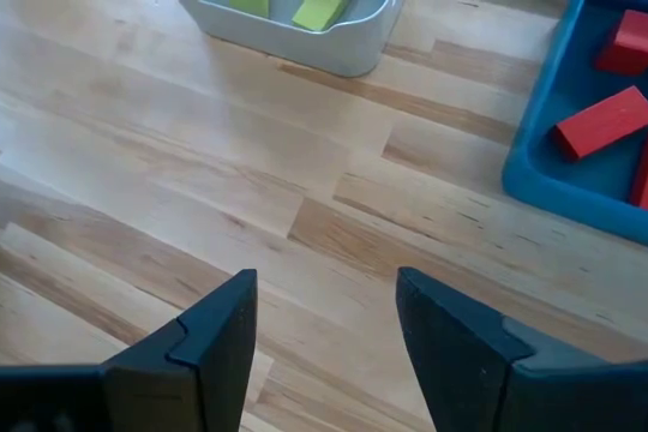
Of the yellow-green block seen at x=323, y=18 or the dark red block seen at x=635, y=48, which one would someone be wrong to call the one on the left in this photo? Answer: the dark red block
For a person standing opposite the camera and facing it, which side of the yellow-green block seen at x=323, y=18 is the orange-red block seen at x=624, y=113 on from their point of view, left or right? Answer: left
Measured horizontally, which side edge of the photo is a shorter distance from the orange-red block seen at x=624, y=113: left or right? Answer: right
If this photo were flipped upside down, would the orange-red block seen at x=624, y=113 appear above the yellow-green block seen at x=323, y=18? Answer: yes
